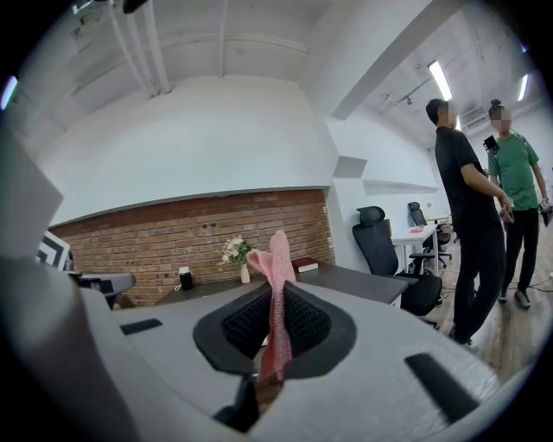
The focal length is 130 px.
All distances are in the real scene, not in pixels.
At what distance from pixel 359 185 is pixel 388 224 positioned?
0.659 metres

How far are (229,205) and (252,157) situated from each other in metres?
0.437

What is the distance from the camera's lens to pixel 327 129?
1.050 metres

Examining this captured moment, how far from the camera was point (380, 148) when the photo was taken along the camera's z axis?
1661mm

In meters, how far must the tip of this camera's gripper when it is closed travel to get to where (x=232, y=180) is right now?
0.948

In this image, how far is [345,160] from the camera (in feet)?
3.391

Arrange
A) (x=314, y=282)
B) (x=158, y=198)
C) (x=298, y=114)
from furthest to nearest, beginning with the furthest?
(x=298, y=114)
(x=158, y=198)
(x=314, y=282)

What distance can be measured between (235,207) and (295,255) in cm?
65.4

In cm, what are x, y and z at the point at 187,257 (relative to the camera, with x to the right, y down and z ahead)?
(-70.9, 31.7, 87.4)

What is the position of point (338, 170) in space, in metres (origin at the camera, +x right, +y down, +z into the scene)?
(0.548, -0.430, 1.095)

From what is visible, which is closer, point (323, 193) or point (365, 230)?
point (365, 230)

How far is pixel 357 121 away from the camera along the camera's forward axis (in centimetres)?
161.8

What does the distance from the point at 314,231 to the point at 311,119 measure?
127.7cm

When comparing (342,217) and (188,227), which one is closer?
(188,227)

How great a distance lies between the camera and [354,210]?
113.3 centimetres

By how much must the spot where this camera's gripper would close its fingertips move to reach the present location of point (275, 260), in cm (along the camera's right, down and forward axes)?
(0.4, -1.6, 0.1)

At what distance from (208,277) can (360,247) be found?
1.223 meters

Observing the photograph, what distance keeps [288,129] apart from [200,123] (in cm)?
83.3

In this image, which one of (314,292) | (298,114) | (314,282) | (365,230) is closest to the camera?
(314,292)

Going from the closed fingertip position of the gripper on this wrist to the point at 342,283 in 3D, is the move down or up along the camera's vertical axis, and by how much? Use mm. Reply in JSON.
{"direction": "down", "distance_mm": 288}

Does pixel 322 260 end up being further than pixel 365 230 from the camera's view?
Yes

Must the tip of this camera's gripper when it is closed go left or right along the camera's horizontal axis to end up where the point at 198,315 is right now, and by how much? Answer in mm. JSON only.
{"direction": "left", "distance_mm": 35}

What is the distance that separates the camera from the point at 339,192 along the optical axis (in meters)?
1.124

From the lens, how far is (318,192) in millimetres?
1292

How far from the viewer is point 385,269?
880 mm

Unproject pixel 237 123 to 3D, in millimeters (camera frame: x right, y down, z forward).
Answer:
(-381, -872, 1017)

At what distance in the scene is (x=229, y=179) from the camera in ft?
3.031
